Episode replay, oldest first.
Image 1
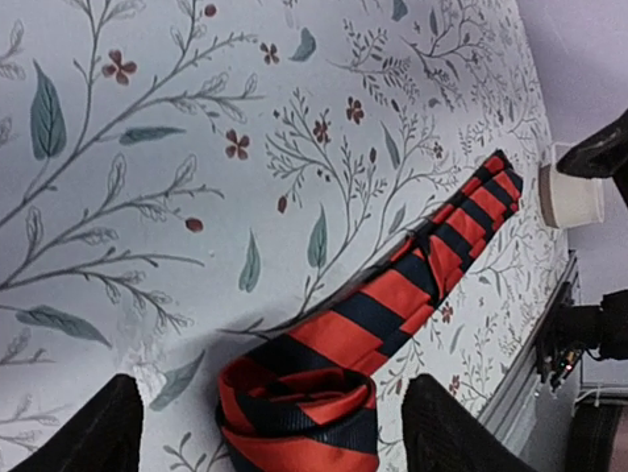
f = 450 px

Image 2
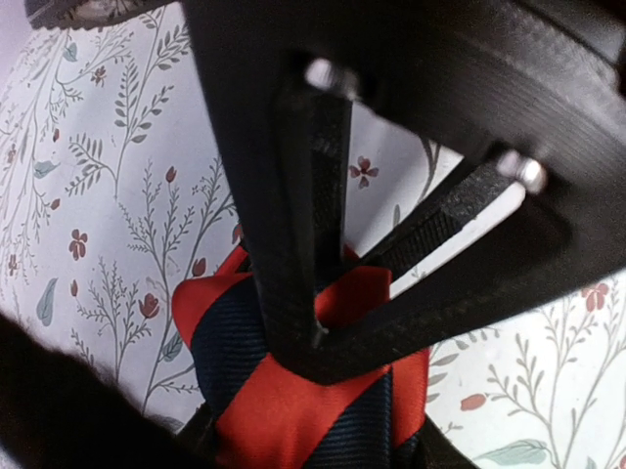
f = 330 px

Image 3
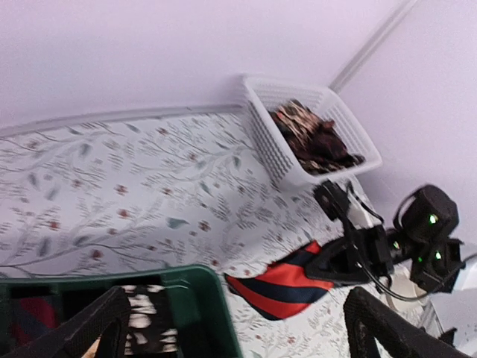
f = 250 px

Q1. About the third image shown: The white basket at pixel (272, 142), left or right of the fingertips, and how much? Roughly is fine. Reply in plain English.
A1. The sideways correction needed to align the end effector with the white basket at pixel (272, 142) is 0.06 m to the right.

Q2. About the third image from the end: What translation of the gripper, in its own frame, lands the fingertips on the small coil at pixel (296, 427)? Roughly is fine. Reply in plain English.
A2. Getting the fingertips onto the small coil at pixel (296, 427) requires moving 0.01 m to the right, 0.05 m down and 0.03 m forward.

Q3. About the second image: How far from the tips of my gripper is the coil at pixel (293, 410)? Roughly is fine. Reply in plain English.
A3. The straight-line distance between the gripper tips and the coil at pixel (293, 410) is 0.03 m.

